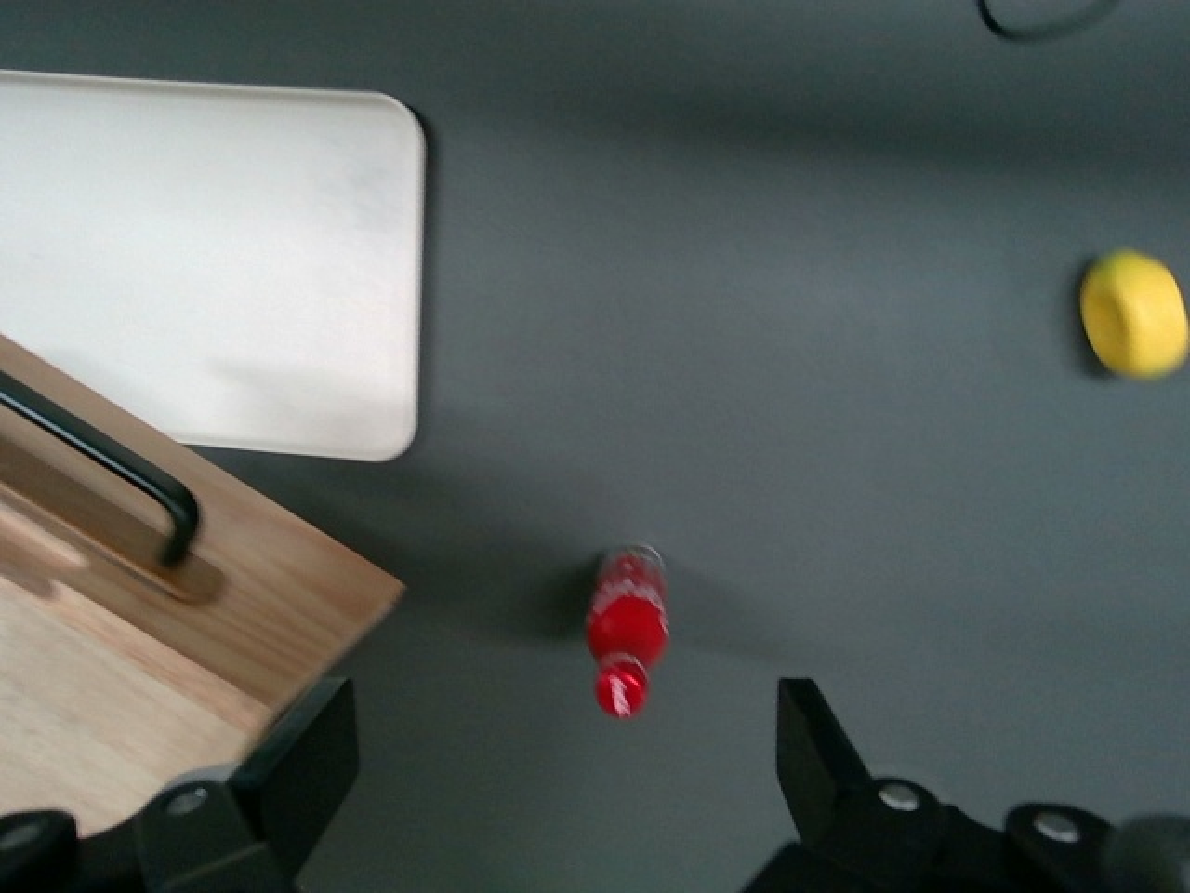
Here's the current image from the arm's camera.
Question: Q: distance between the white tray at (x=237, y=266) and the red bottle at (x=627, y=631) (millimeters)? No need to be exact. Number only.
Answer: 405

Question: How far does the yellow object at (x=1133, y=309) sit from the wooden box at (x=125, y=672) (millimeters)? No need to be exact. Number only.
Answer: 586

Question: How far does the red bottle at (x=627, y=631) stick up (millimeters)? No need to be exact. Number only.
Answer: 191

